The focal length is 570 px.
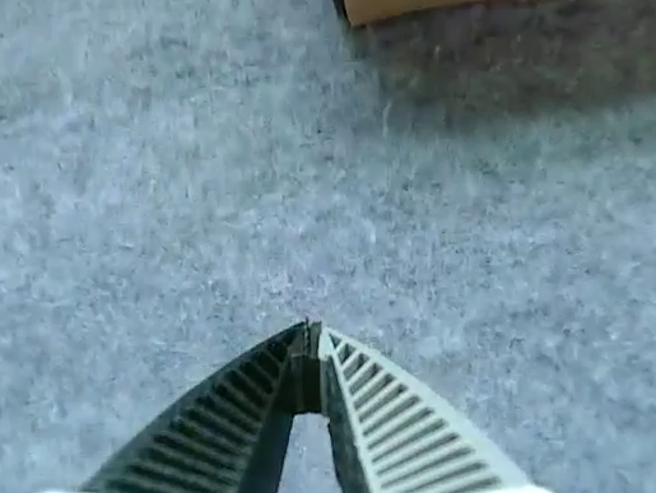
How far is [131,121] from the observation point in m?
0.177

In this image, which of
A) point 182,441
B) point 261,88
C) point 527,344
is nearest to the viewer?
point 182,441

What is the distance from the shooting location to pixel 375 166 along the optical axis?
0.161m

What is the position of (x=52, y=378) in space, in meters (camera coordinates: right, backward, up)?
(-0.079, -0.167, -0.038)

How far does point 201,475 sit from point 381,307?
0.260 feet

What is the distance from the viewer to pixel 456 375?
14.8cm

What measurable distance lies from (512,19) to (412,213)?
0.204ft

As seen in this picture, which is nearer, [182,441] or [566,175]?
[182,441]

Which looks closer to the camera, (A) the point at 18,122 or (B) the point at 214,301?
(B) the point at 214,301

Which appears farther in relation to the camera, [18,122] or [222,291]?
[18,122]

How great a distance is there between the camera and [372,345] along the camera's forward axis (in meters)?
0.153

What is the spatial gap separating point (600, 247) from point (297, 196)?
0.269 ft

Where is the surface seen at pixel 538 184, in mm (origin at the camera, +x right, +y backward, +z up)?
(56, -153, 17)

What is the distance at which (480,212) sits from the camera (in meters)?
0.154

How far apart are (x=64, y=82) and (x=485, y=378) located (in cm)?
15.5

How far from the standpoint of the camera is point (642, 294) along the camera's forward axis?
144 millimetres

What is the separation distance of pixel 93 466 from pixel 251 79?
0.119 m

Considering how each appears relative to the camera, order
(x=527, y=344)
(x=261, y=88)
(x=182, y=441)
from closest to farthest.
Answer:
(x=182, y=441) < (x=527, y=344) < (x=261, y=88)

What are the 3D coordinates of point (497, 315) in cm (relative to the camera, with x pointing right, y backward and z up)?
(4.4, -14.9, -1.8)

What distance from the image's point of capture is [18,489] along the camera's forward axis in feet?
0.536

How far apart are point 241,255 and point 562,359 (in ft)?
0.295

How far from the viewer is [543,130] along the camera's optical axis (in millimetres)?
155

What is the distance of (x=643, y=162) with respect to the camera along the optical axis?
0.490 feet
